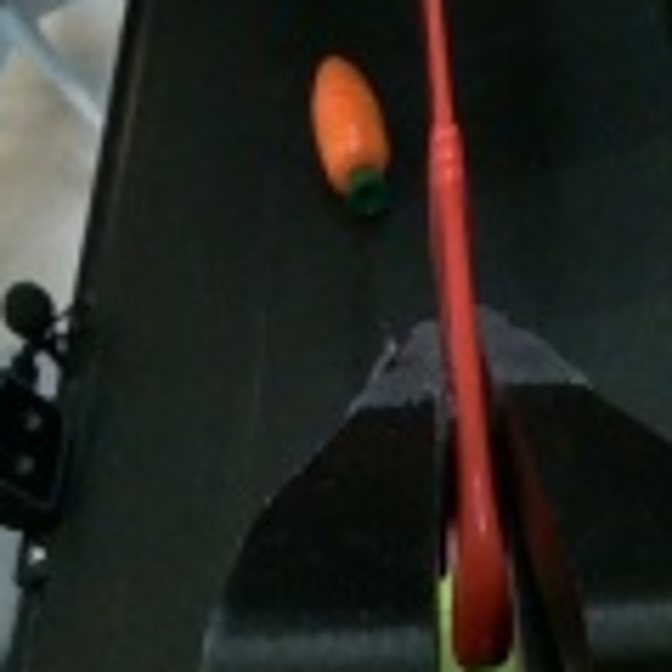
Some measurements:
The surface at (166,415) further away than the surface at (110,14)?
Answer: no
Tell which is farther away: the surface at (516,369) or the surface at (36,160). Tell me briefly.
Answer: The more distant is the surface at (36,160).
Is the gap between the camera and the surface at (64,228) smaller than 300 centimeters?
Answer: yes
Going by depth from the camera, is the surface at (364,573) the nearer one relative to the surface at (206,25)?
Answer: yes
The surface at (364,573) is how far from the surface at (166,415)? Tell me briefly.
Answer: About 39.2 centimeters, straight-line.
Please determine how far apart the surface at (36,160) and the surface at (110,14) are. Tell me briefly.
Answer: The distance is about 28.1 centimeters.
